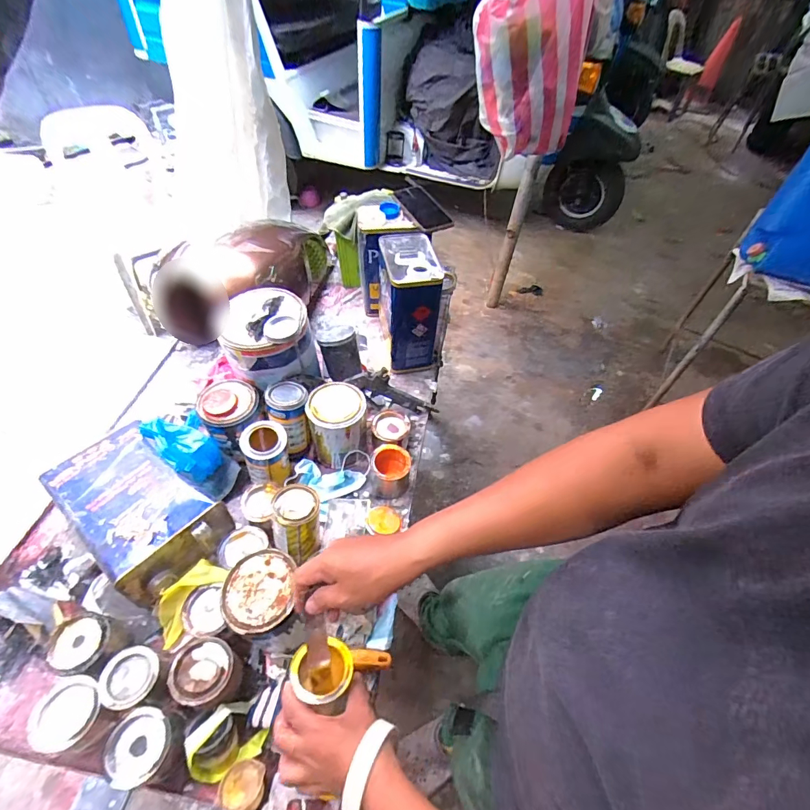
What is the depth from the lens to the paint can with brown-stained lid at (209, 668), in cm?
56.2
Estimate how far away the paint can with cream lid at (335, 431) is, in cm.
80.4
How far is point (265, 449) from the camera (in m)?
0.69
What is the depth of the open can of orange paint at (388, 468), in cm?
78.7
